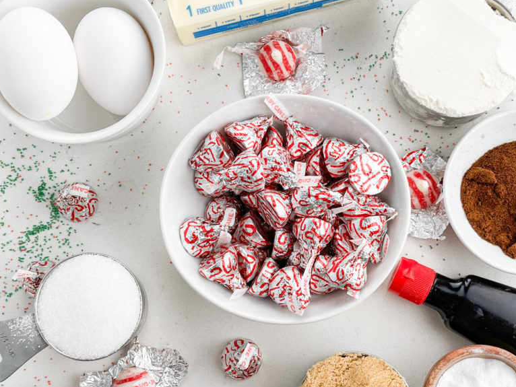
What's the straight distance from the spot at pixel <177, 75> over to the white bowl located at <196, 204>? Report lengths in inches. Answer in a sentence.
Between the spot at pixel <177, 75> and the white bowl located at <196, 204>, the distance is 3.4 inches.
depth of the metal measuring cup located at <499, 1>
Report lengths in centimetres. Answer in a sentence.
The metal measuring cup located at <499, 1> sits 43.9 centimetres from the camera.
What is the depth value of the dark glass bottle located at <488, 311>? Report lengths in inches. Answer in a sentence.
The dark glass bottle located at <488, 311> sits 17.1 inches from the camera.
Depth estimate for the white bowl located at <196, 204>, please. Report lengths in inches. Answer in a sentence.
The white bowl located at <196, 204> has a depth from the camera of 16.2 inches.
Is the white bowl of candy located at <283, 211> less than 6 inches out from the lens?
Nope
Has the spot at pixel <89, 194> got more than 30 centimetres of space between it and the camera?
Yep
